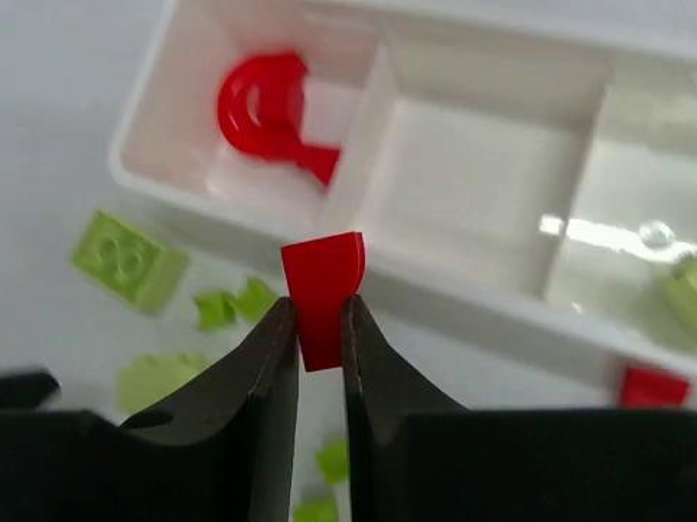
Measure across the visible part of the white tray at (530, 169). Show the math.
True span ≈ 12.0 cm
Opposite edges: (447, 321), (509, 22)
Span in the image = √((509 − 447)² + (321 − 22)²) = 305 px
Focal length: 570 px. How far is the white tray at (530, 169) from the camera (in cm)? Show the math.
Distance = focal length × true span ÷ span in the image = 570 × 12.0 ÷ 305 = 22.4 cm
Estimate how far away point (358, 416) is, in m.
0.075
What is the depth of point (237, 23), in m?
0.255
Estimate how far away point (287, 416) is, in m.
0.107
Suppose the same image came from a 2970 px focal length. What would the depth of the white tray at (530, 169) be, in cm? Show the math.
Distance = focal length × true span ÷ span in the image = 2970 × 12.0 ÷ 305 = 116.9 cm
